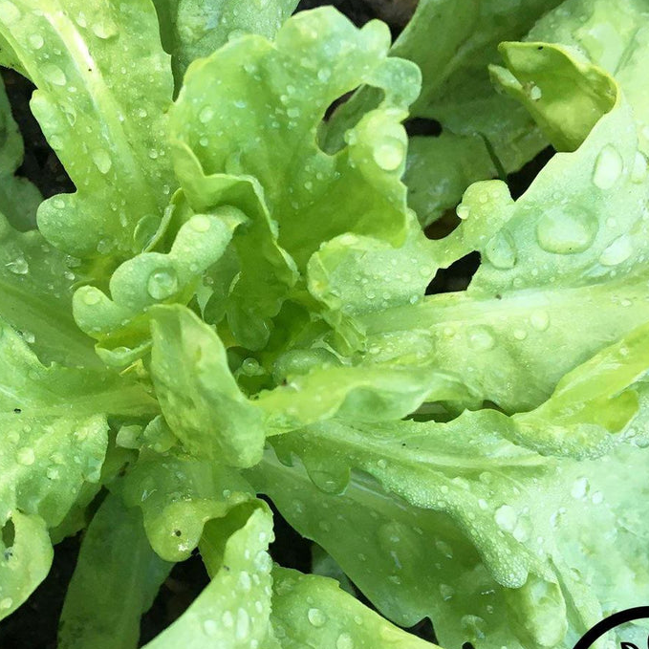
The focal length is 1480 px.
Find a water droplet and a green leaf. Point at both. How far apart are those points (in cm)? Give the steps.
Water droplet: pixel (566, 229), depth: about 28.9 cm
Green leaf: pixel (286, 161), depth: about 27.3 cm
Gap across the image: about 5.6 cm
Depth gap = 28.9 - 27.3 = 1.6 cm
Straight-line distance = sqrt(gap across the image^2 + depth gap^2) = sqrt(5.6^2 + 1.6^2) = 5.8 cm
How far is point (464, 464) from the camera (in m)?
0.290
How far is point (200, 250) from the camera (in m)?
0.255
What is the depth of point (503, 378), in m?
0.292
